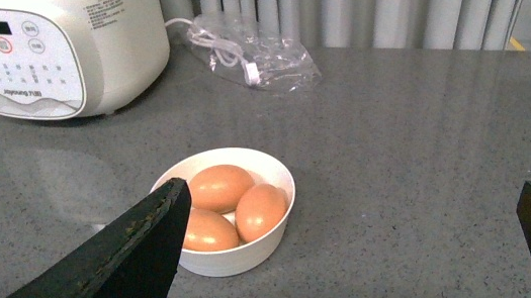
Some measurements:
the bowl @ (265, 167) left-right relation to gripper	left
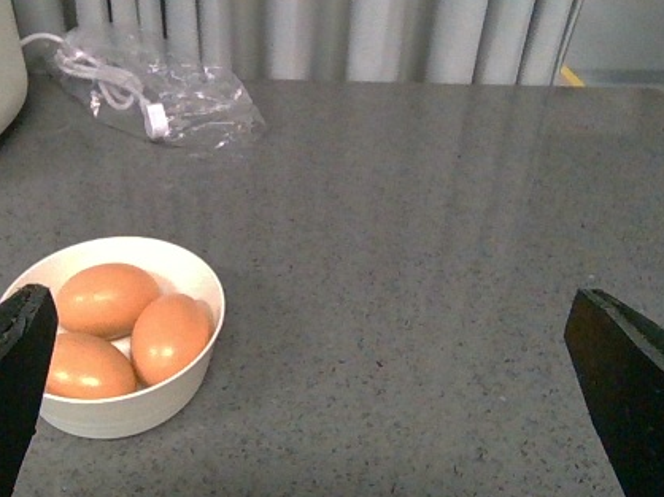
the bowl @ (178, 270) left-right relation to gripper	left
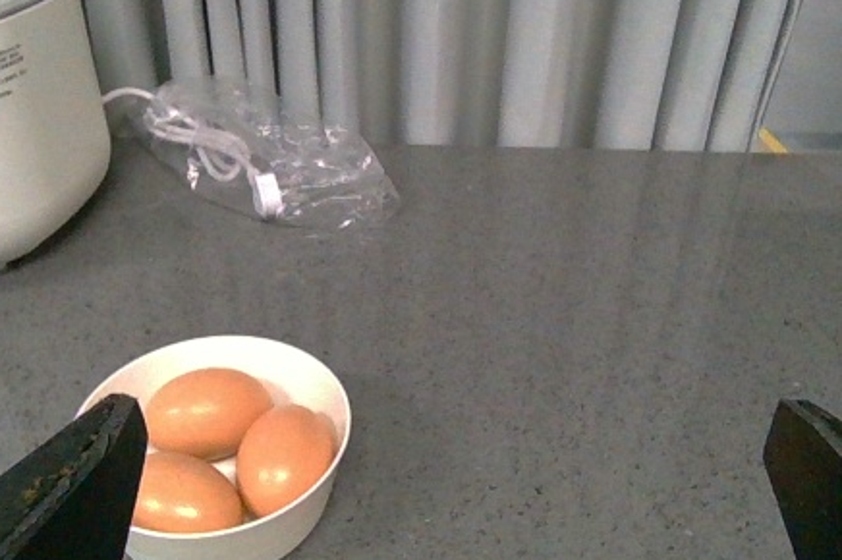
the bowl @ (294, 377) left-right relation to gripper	left
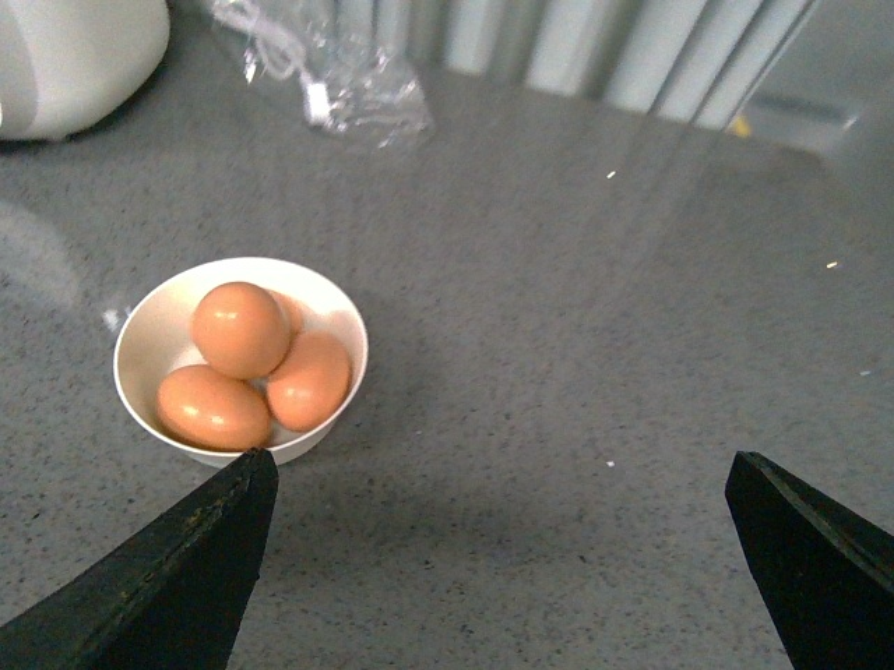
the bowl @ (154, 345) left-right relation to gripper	left
